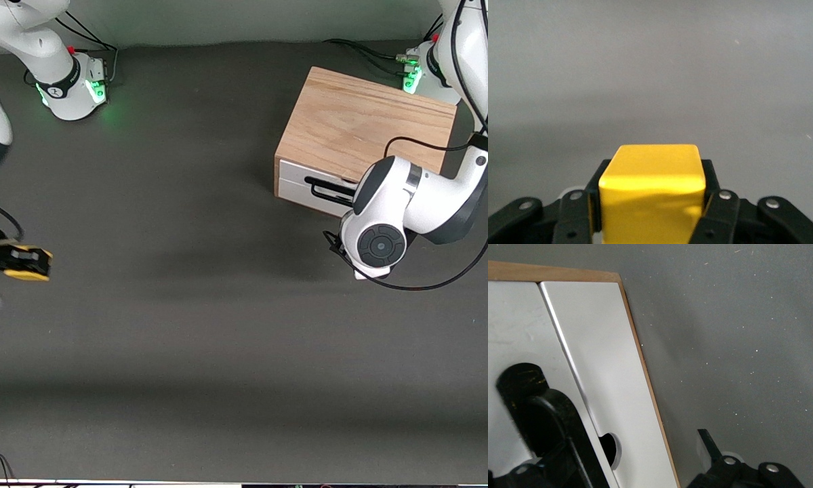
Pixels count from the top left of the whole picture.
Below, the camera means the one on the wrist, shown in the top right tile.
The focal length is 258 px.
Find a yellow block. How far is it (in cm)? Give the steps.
Position in the image: (651, 191)
Edges: (599, 194), (704, 194)
Span in the image = 704 - 599 = 105 px
Actual span ≈ 4.8 cm
Depth = focal length · actual span / span in the image = 258 · 4.8 / 105 = 11.8 cm
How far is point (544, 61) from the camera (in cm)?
47.7
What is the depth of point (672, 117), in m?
0.491
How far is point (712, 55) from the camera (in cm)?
46.4
